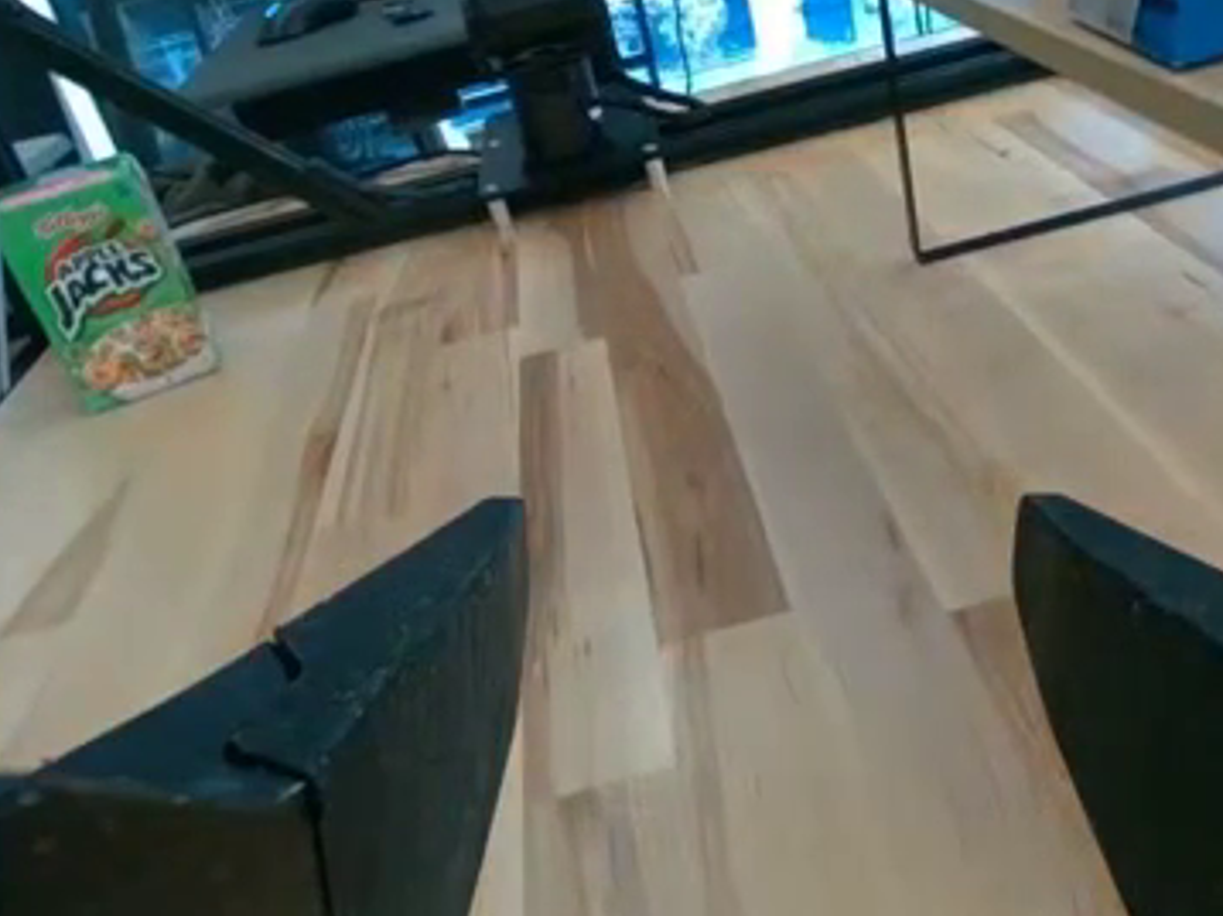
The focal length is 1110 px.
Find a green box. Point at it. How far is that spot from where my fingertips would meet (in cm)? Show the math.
Where the fingertips would meet: at (789, 540), depth ≈ 10.9 cm
Green box: at (80, 227), depth ≈ 56.7 cm
Ahead = object depth − fingertip depth = 56.7 − 10.9 = 45.8 cm
Right of the fingertips ≈ -32.0 cm
Down from the fingertips ≈ -8.2 cm
Distance = √(ahead² + right² + down²) = √(45.8² + (-32.0)² + (-8.2)²) = 56.5 cm
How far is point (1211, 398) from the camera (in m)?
0.403
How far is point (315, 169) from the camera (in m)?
0.726
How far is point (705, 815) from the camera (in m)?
0.292
